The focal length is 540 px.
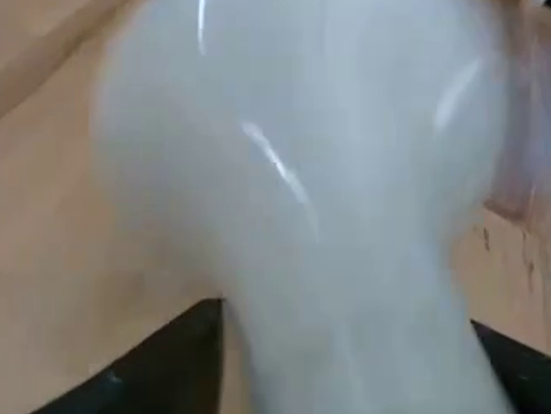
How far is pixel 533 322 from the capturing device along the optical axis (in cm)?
20.4

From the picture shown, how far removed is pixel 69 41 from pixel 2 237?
0.283ft

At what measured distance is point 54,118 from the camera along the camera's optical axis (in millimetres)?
166

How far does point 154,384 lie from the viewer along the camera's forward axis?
0.222ft

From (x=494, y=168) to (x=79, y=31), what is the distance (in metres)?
0.19

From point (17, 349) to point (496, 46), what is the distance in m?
0.34

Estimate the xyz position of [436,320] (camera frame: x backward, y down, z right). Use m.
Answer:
(-0.094, 0.020, 0.028)

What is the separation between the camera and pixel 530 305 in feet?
0.69

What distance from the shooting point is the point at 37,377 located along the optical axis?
0.12 m

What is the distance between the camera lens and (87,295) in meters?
0.14

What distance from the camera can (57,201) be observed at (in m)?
0.15

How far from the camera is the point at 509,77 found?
13.15 inches

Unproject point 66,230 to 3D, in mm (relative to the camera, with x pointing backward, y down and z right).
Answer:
(-145, 6, -57)

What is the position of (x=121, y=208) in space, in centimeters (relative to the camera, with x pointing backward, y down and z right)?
(-15.7, 0.1, -4.5)

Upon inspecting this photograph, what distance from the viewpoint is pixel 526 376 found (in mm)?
70

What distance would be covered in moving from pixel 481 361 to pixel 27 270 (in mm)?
107

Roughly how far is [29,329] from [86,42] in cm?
11.2
